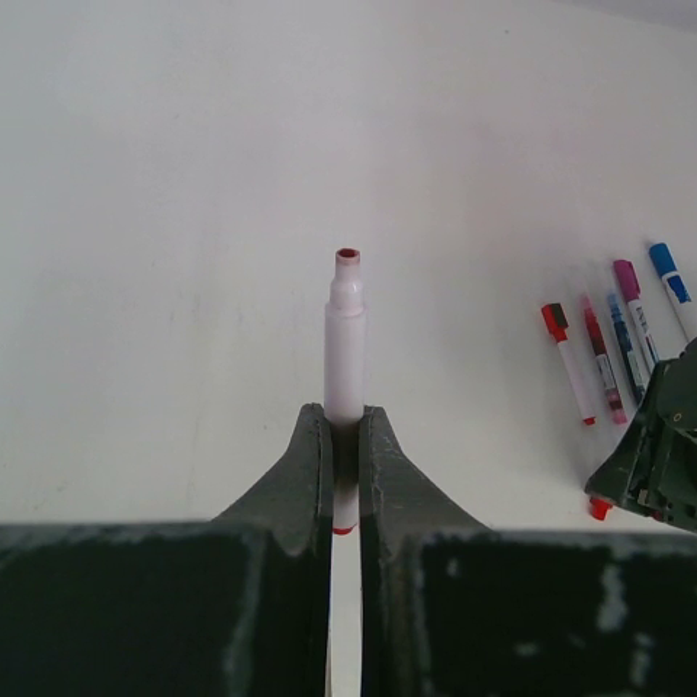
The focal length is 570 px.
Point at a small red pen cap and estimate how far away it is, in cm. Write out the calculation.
Location: (556, 323)
Opposite edges: (550, 304), (561, 339)
Apparent span = sqrt((561 - 550)^2 + (339 - 304)^2) = 37 px
Physical span ≈ 3.1 cm
Distance = focal length * physical span / apparent span = 570 * 3.1 / 37 = 47.8 cm
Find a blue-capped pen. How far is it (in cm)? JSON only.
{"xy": [620, 330], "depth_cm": 48.3}
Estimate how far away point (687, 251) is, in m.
0.546
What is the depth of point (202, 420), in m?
0.387
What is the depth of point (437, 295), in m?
0.466
